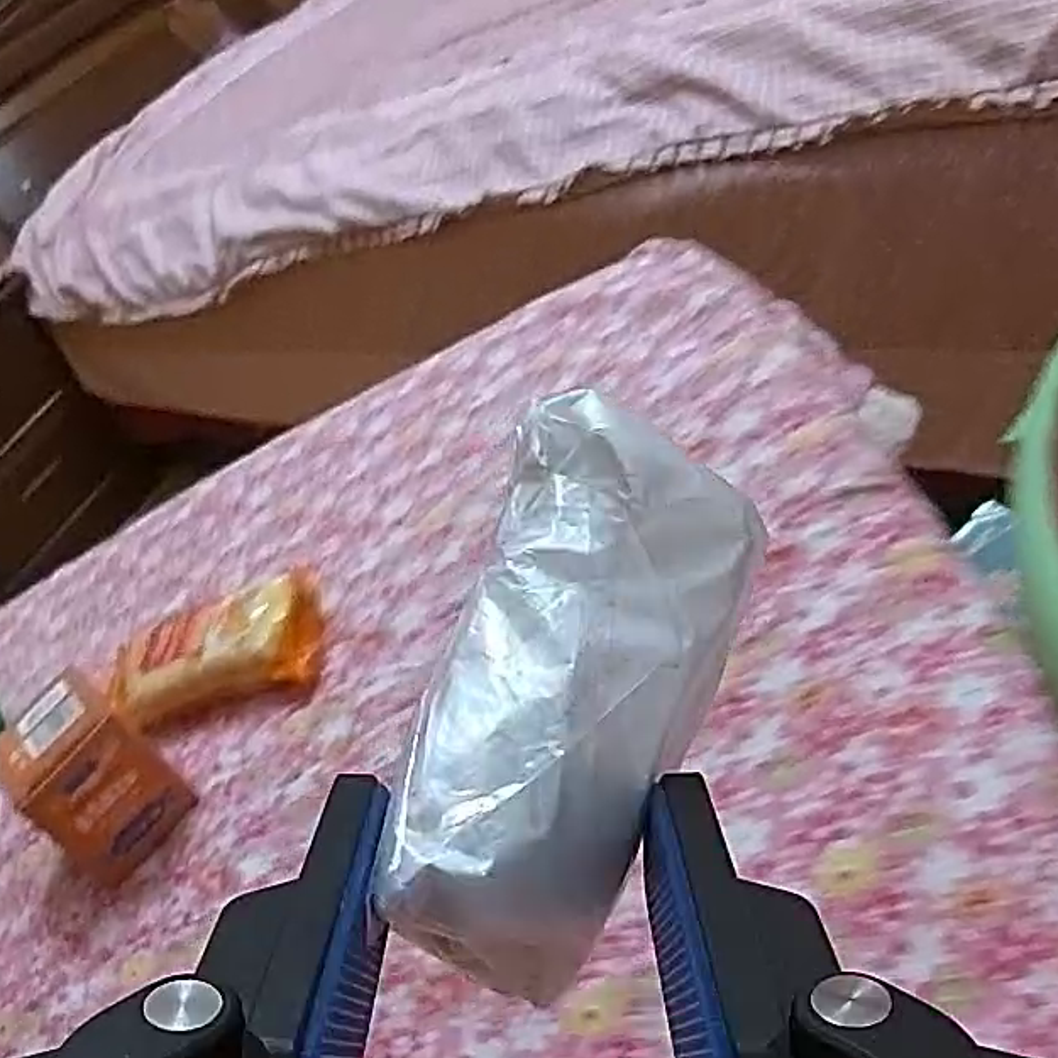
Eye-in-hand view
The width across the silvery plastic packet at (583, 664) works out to 3.0 centimeters.
